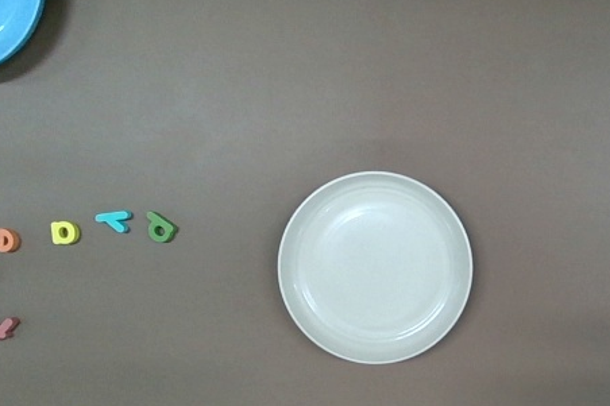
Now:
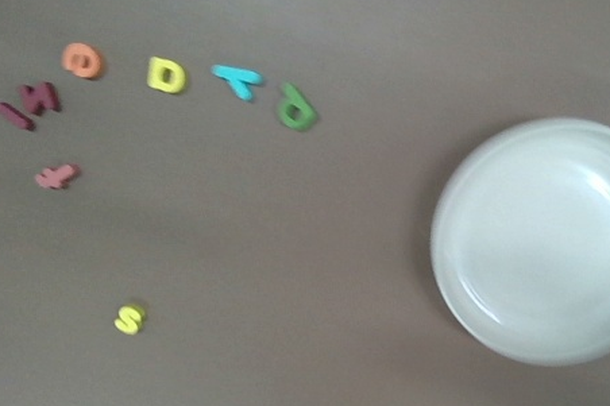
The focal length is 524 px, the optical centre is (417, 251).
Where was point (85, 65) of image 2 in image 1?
[5, 243]
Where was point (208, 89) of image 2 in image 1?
[95, 233]
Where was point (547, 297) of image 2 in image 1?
[390, 310]
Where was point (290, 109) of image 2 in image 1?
[157, 229]
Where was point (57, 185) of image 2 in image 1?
[3, 336]
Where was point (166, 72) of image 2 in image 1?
[63, 230]
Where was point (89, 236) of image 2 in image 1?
[36, 369]
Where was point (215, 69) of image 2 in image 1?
[96, 217]
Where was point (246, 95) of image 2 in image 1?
[123, 228]
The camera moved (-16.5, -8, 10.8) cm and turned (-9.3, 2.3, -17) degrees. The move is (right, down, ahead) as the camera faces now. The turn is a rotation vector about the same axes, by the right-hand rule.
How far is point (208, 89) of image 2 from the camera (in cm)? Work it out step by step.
In image 1: (95, 233)
Lens distortion: small
With the camera's turn undone = (95, 233) rotated by (9.3, -2.3, 17) degrees = (87, 43)
Disparity in x = 87 - 208 = -121 px
Pixels from centre = 87 - 417 = -330 px
Depth = (focal length × move right - pixels from centre × move ahead) / disparity = (524 × (-16.5) - (-330) × 10.8) / (-121) = (-8646 - (-3564)) / (-121) = -5082 / (-121) = 42.0 cm
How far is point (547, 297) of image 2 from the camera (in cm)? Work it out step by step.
In image 1: (390, 310)
Lens distortion: small
With the camera's turn undone = (390, 310) rotated by (9.3, -2.3, 17) degrees = (366, 212)
Disparity in x = 366 - 547 = -181 px
Pixels from centre = 366 - 417 = -51 px
Depth = (focal length × move right - pixels from centre × move ahead) / disparity = (524 × (-16.5) - (-51) × 10.8) / (-181) = (-8646 - (-550.8)) / (-181) = -8095.2 / (-181) = 44.7 cm
